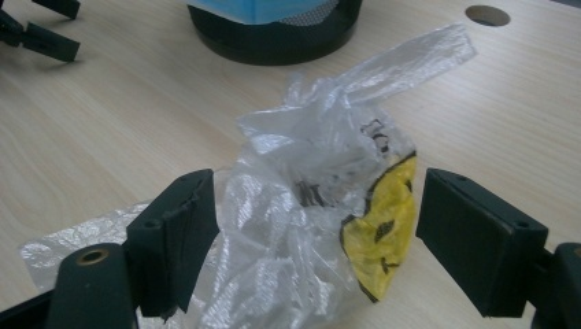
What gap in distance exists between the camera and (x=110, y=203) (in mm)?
206

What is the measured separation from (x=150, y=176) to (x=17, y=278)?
0.311ft

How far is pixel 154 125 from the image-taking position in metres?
0.25

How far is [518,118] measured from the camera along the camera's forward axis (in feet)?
0.82

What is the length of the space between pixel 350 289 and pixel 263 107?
0.572 ft

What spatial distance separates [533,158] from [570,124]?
0.06 metres

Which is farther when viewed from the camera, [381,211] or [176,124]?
[176,124]

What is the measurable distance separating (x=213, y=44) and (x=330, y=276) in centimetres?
25.5

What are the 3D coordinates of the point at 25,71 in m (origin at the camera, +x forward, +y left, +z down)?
(0.293, 0.262, -0.091)

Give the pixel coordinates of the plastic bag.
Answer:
[308,206]

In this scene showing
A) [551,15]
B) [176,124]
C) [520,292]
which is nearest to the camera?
[520,292]

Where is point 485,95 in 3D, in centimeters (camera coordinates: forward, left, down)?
(26.7, -17.7, -6.2)

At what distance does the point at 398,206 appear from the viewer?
6.57 inches

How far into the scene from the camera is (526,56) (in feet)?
0.98

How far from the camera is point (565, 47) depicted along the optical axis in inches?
12.17

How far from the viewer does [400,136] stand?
7.53 inches

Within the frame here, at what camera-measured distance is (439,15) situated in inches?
13.67

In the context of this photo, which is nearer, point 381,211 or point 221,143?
point 381,211
